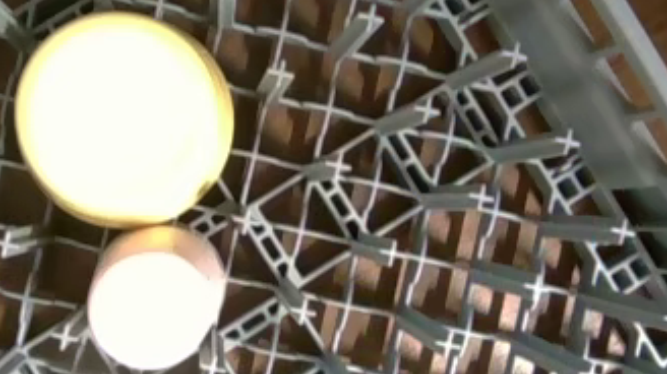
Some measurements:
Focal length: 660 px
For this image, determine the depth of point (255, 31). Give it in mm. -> I'd say 405 mm.
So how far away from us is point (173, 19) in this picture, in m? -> Close to 0.401 m.
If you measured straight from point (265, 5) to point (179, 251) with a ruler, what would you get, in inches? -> Roughly 7.1 in.
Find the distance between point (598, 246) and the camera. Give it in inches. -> It's roughly 17.7 in from the lens.
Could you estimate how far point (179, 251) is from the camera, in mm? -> It's roughly 311 mm from the lens.
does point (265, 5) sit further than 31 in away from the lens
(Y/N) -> N
